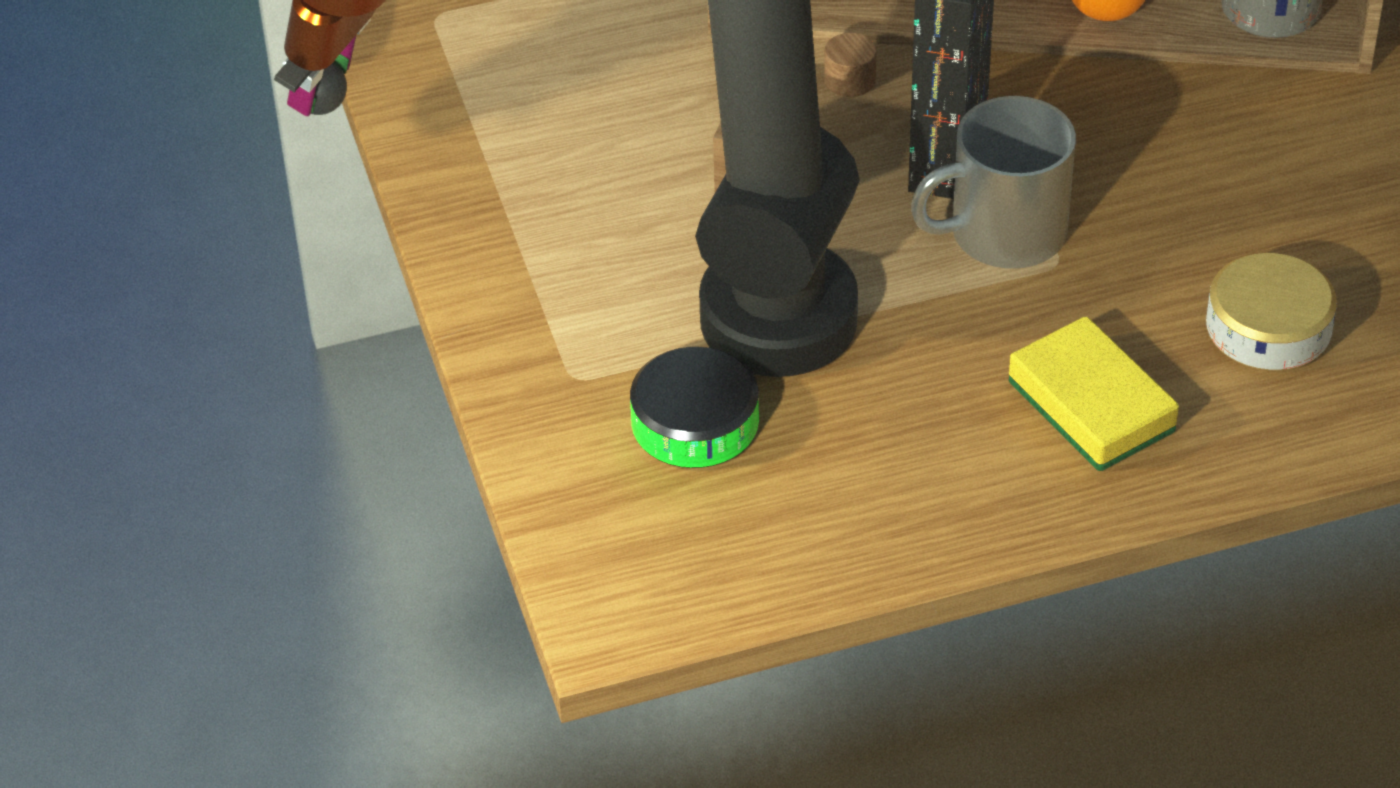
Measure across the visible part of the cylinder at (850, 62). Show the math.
Actual size ≈ 4.7 cm
Edges: (850, 33), (850, 96)
Size in the image = 96 - 33 = 63 px
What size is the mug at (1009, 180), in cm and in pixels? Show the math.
Actual size ≈ 11.7 cm
Edges: (969, 254), (1051, 106)
Size in the image = √((1051 - 969)² + (254 - 106)²) = 169 px
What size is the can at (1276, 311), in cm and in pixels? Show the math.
Actual size ≈ 8.3 cm
Edges: (1208, 302), (1333, 320)
Size in the image = √((1333 - 1208)² + (320 - 302)²) = 126 px
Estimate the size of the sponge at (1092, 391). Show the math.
Actual size ≈ 10.5 cm
Edges: (1039, 339), (1147, 446)
Size in the image = √((1147 - 1039)² + (446 - 339)²) = 152 px
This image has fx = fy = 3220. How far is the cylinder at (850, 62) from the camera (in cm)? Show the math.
Depth = focal length · actual size / size in the image = 3220 · 4.7 / 63 = 240.2 cm
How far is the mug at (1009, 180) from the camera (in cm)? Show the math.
Depth = focal length · actual size / size in the image = 3220 · 11.7 / 169 = 222.9 cm
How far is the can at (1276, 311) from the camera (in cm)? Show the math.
Depth = focal length · actual size / size in the image = 3220 · 8.3 / 126 = 212.1 cm
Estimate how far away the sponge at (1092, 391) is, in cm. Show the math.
Depth = focal length · actual size / size in the image = 3220 · 10.5 / 152 = 222.4 cm
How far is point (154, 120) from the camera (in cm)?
330.4
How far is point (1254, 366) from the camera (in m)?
2.167
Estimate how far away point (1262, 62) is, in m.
2.376
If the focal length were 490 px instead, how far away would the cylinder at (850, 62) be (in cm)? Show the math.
Depth = focal length · actual size / size in the image = 490 · 4.7 / 63 = 36.6 cm
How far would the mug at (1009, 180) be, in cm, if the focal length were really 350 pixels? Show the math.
Depth = focal length · actual size / size in the image = 350 · 11.7 / 169 = 24.2 cm
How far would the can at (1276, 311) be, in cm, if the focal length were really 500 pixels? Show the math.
Depth = focal length · actual size / size in the image = 500 · 8.3 / 126 = 32.9 cm
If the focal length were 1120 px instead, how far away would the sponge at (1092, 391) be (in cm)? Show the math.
Depth = focal length · actual size / size in the image = 1120 · 10.5 / 152 = 77.4 cm
